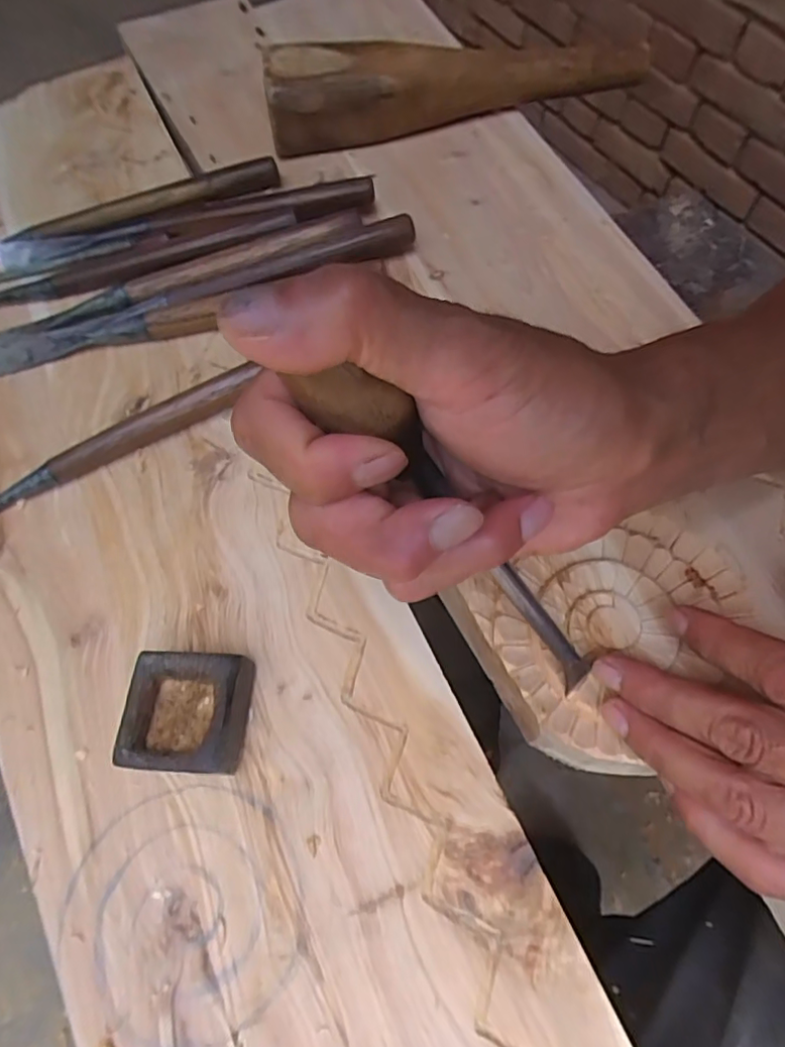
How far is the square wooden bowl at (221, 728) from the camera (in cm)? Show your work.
Edges: (122, 715), (249, 714)
True span ≈ 5.5 cm
Span in pixels = √((249 − 122)² + (715 − 714)²) = 127 px
Focal length ≈ 580 px
Depth = focal length × true span / span in pixels = 580 × 5.5 / 127 = 25.1 cm
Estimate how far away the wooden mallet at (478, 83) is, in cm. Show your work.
Edges: (265, 103), (648, 71)
True span ≈ 27.7 cm
Span in pixels = √((648 − 265)² + (103 − 71)²) = 384 px
Depth = focal length × true span / span in pixels = 580 × 27.7 / 384 = 41.8 cm
